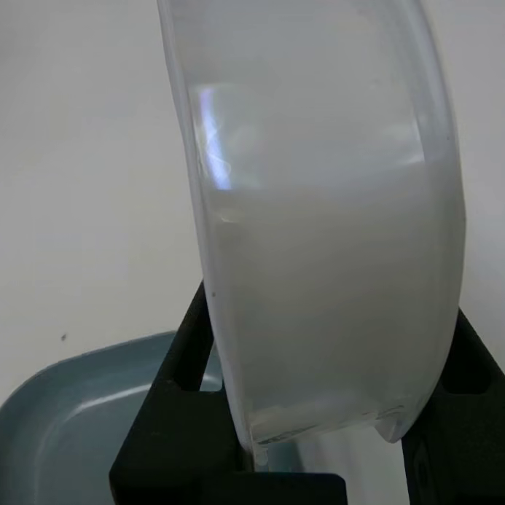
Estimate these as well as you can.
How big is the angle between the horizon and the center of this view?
roughly 58 degrees
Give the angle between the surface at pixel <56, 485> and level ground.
roughly 7 degrees
